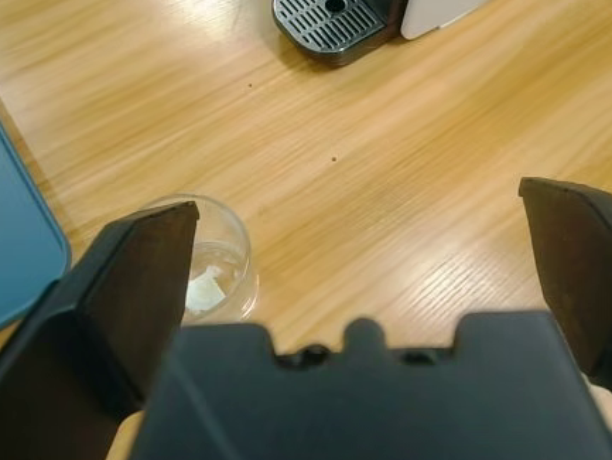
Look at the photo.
The cup at x=208, y=271 appears at a camera distance of 0.316 meters.
The spot at x=74, y=408 has a depth from the camera of 0.080 meters.
The spot at x=86, y=322 is at a depth of 0.078 meters.
